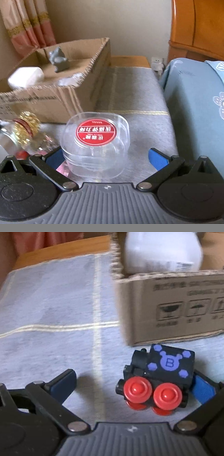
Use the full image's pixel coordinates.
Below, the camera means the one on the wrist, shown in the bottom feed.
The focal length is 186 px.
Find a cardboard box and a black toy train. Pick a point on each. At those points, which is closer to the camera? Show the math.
Cardboard box: pixel (209, 314), depth ≈ 15.3 cm
Black toy train: pixel (158, 379), depth ≈ 12.0 cm
Compare the depths: 12.0 < 15.3
Closer: black toy train
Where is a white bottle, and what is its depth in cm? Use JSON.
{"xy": [162, 250], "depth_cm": 18.5}
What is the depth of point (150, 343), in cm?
17.3
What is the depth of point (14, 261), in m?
0.54
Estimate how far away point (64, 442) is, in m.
0.05
